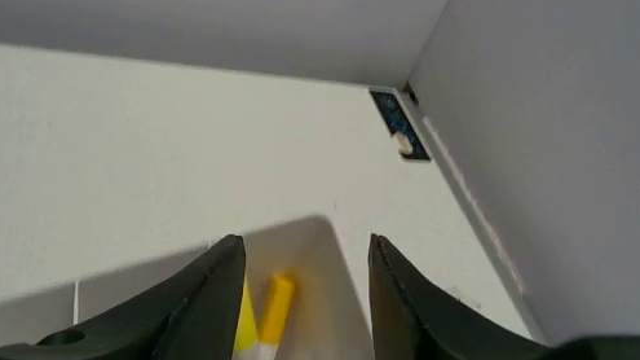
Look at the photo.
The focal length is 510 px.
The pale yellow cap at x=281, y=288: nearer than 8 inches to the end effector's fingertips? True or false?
true

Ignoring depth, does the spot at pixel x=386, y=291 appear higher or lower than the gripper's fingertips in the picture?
lower

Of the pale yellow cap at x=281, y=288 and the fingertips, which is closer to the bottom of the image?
the pale yellow cap at x=281, y=288

